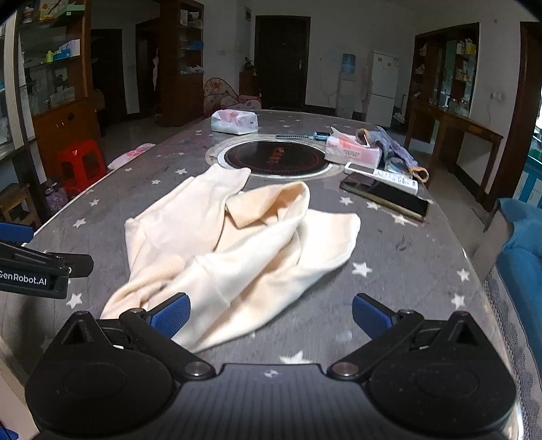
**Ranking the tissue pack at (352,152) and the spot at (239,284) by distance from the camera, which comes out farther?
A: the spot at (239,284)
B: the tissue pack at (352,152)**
B

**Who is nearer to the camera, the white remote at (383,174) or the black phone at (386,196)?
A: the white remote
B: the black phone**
B

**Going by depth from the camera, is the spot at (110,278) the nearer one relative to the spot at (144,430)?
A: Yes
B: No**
B

